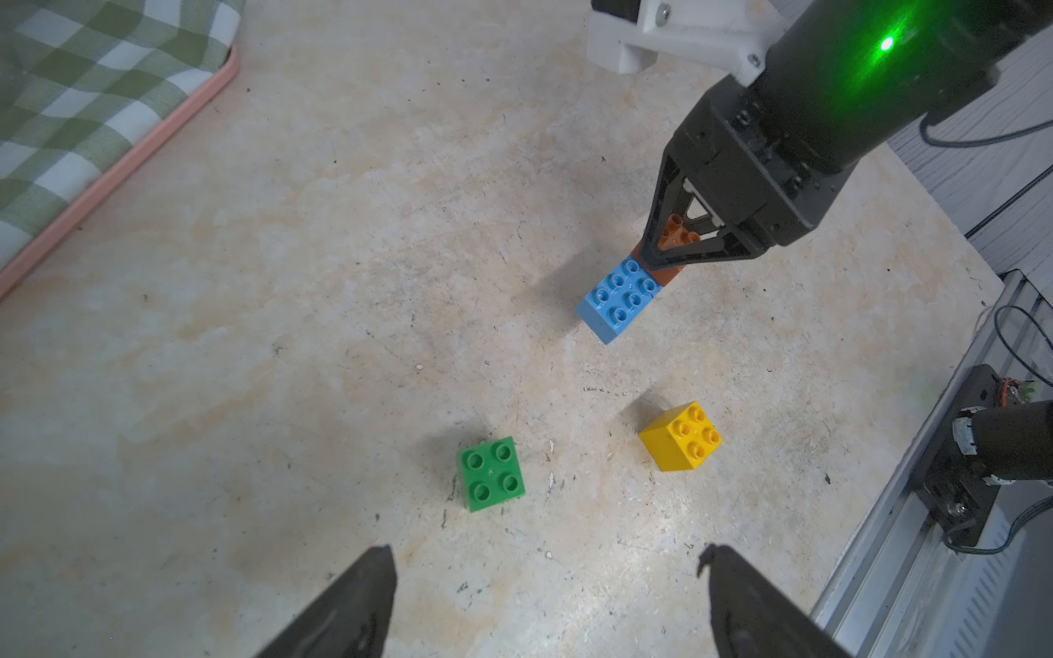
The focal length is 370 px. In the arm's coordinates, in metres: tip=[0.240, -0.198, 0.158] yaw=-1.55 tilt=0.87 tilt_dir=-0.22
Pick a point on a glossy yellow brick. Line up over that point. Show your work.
Glossy yellow brick: at (681, 437)
Where the gripper would land: (473, 523)
Offset right in the picture ≈ 0.127 m
Offset up in the picture ≈ 0.048 m
Picture right, in the arm's axes = (cos(yaw), sin(yaw)) = (cos(-1.55), sin(-1.55)) = (0.021, -1.000)
Picture up, in the arm's axes = (-sin(yaw), cos(yaw)) = (1.000, 0.021)
Move = offset right × picture right + offset up × picture up = 0.127 × (0.021, -1.000) + 0.048 × (1.000, 0.021) = (0.051, -0.126) m
Goal = tip + move = (0.240, -0.198) + (0.051, -0.126) = (0.291, -0.324) m
Length of the move = √(0.051² + (-0.126)²) = 0.136 m
Already lined up (within 0.02 m)? 0.136 ≥ 0.02, so no
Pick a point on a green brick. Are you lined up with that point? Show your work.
Green brick: at (491, 474)
Where the gripper would land: (473, 523)
Offset right in the picture ≈ 0.004 m
Offset up in the picture ≈ 0.025 m
Picture right, in the arm's axes = (cos(yaw), sin(yaw)) = (cos(-1.55), sin(-1.55)) = (0.021, -1.000)
Picture up, in the arm's axes = (-sin(yaw), cos(yaw)) = (1.000, 0.021)
Move = offset right × picture right + offset up × picture up = 0.004 × (0.021, -1.000) + 0.025 × (1.000, 0.021) = (0.025, -0.003) m
Goal = tip + move = (0.240, -0.198) + (0.025, -0.003) = (0.265, -0.201) m
Length of the move = √(0.025² + (-0.003)²) = 0.025 m
Lined up (within 0.02 m)? 0.025 ≥ 0.02, so no
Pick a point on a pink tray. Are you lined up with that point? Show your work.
Pink tray: at (166, 133)
Where the gripper would land: (473, 523)
Offset right in the picture ≈ -0.212 m
Offset up in the picture ≈ 0.220 m
Picture right, in the arm's axes = (cos(yaw), sin(yaw)) = (cos(-1.55), sin(-1.55)) = (0.021, -1.000)
Picture up, in the arm's axes = (-sin(yaw), cos(yaw)) = (1.000, 0.021)
Move = offset right × picture right + offset up × picture up = -0.212 × (0.021, -1.000) + 0.220 × (1.000, 0.021) = (0.216, 0.217) m
Goal = tip + move = (0.240, -0.198) + (0.216, 0.217) = (0.456, 0.019) m
Length of the move = √(0.216² + 0.217²) = 0.306 m
Lined up (within 0.02 m)? 0.306 ≥ 0.02, so no
